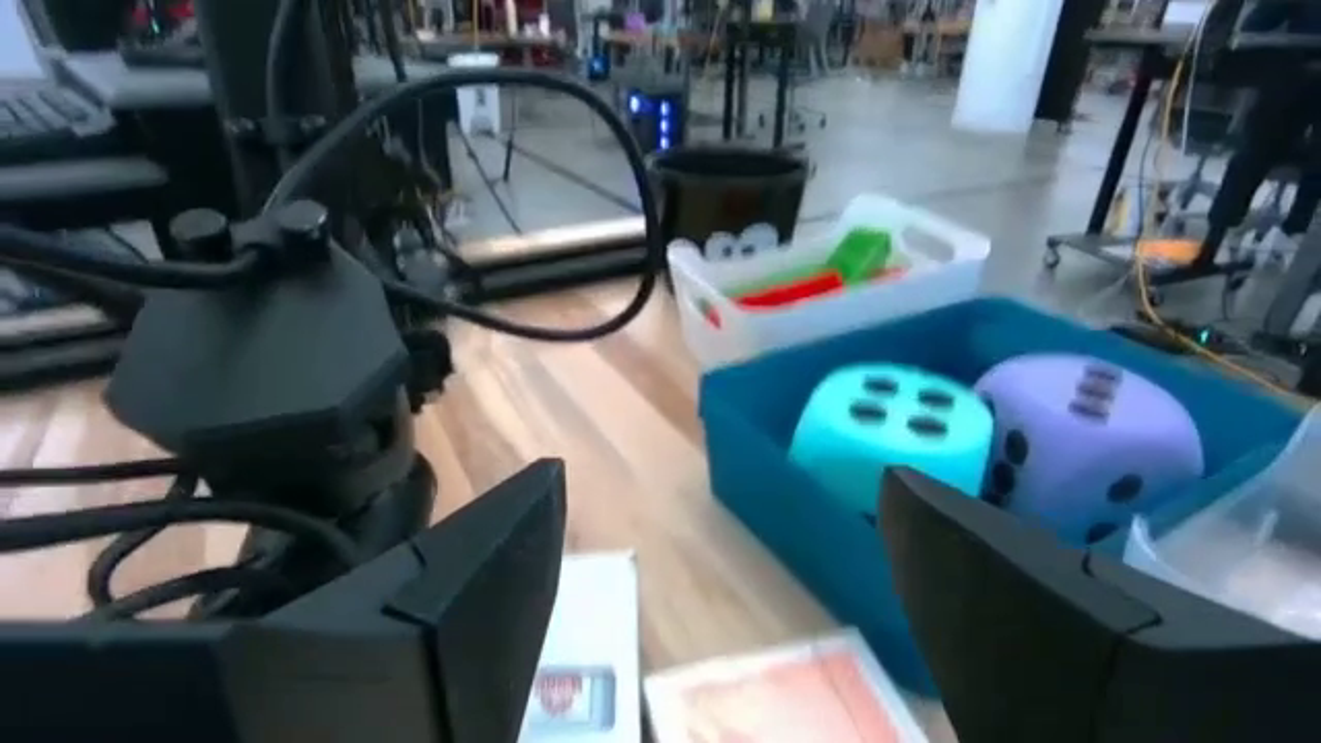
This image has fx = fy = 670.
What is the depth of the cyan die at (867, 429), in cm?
27.4
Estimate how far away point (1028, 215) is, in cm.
385.0
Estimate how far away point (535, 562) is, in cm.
8.8
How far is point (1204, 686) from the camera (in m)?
0.050
